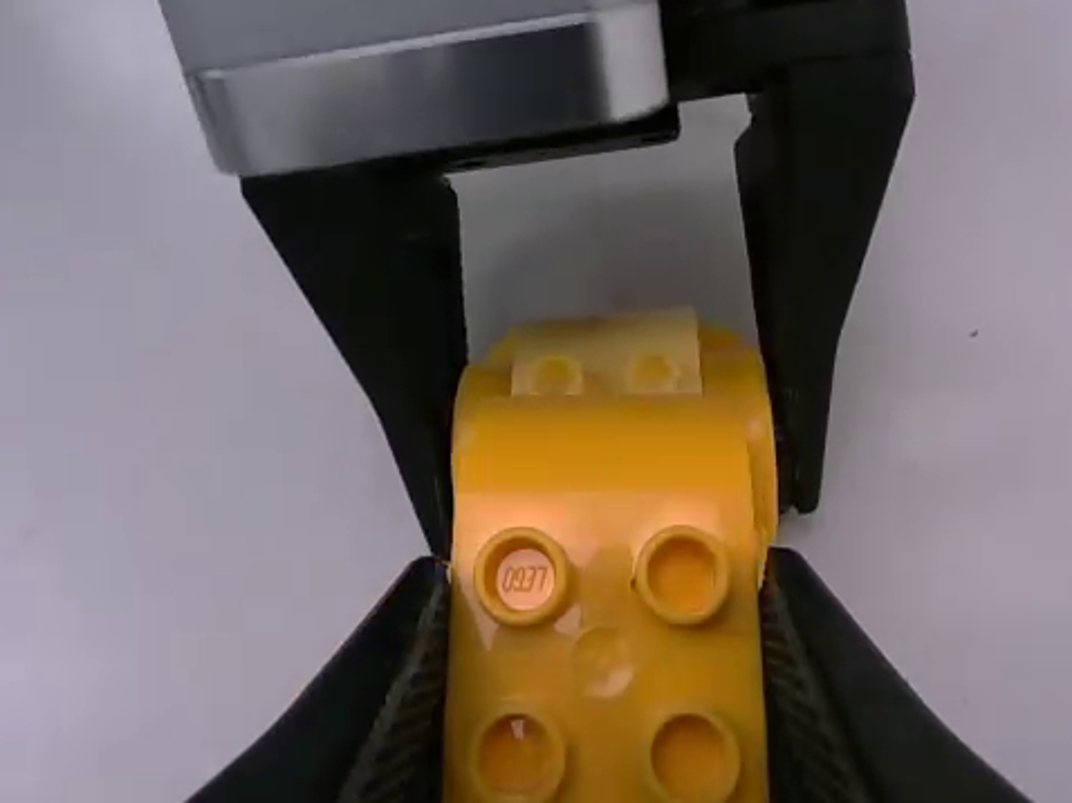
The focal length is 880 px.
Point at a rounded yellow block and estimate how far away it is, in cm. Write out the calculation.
Pixel: (602, 508)
Edge pixels: (451, 559), (767, 566)
Size in pixels = √((767 − 451)² + (566 − 559)²) = 316 px
Actual size ≈ 3.2 cm
Depth = focal length × actual size / size in pixels = 880 × 3.2 / 316 = 8.9 cm
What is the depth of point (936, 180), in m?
0.215
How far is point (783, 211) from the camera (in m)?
0.133
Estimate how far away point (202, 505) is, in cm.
18.5
